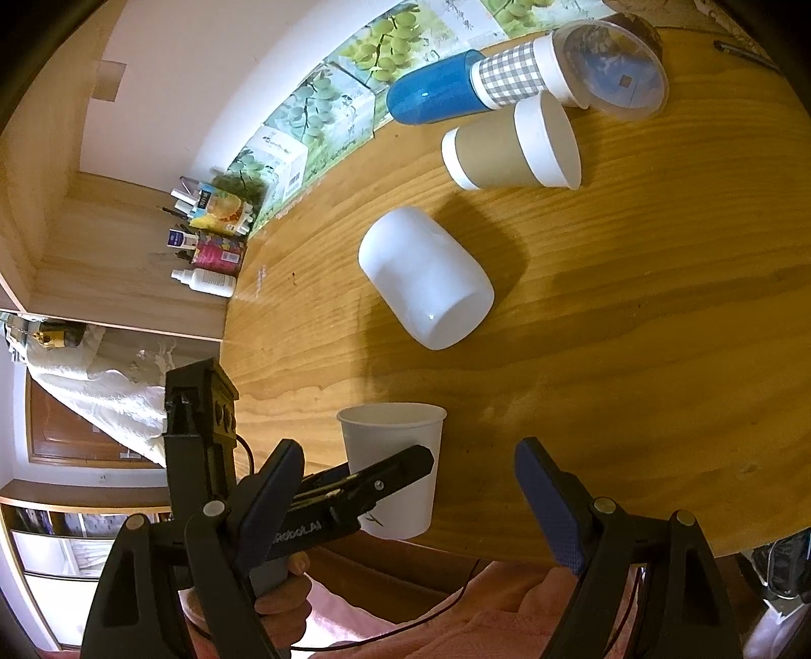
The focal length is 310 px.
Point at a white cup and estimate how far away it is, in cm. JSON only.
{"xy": [435, 287], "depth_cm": 17.8}
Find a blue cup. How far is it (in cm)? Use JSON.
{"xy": [435, 92], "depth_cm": 20.5}
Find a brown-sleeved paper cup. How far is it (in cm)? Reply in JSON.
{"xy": [519, 145], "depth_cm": 14.3}
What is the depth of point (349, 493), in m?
0.13
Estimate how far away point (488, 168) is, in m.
0.17
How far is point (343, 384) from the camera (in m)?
0.29
